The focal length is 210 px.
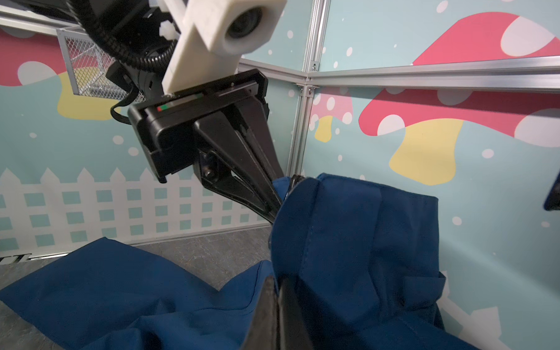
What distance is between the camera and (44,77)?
39.5 centimetres

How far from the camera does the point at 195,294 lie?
34.6cm

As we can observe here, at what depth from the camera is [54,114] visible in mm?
418

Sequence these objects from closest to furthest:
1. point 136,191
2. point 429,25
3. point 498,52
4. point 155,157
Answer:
1. point 155,157
2. point 498,52
3. point 429,25
4. point 136,191

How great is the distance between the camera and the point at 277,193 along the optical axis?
0.136 m

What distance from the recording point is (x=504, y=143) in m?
0.274

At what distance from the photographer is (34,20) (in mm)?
355

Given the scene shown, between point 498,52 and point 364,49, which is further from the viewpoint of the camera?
point 364,49

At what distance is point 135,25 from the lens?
6.40 inches

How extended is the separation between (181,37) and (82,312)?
1.253ft

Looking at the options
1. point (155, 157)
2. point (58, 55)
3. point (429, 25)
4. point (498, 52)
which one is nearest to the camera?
point (155, 157)

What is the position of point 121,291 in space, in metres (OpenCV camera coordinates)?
(-0.248, 0.170, 0.327)

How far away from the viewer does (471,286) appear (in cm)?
30.5

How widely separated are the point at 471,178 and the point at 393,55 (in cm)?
24.7

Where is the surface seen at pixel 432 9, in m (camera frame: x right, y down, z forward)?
(0.250, -0.252, 0.341)

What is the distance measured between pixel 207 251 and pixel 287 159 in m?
0.346

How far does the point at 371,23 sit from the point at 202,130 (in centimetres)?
48.2

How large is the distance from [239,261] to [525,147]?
1.684 ft

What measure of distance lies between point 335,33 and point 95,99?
574mm

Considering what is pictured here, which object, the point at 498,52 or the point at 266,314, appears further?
the point at 498,52

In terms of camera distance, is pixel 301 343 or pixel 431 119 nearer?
pixel 301 343

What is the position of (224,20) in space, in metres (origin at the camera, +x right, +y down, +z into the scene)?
(-0.021, -0.054, 0.077)

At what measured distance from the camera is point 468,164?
30.9 cm
